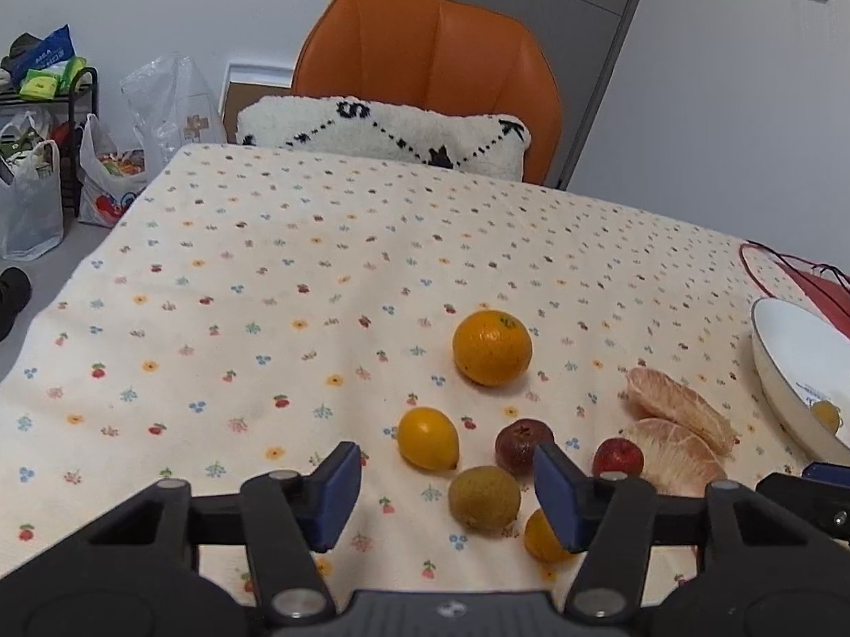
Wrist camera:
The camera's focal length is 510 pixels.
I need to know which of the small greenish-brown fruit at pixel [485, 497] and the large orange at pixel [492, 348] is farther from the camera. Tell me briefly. It's the large orange.
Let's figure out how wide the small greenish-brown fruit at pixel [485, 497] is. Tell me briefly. Roughly 2.7 cm.
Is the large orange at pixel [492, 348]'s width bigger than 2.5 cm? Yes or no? yes
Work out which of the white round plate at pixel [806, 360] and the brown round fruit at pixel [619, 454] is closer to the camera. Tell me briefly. It's the brown round fruit.
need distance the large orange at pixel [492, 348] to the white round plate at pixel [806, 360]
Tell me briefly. ~32.6 cm
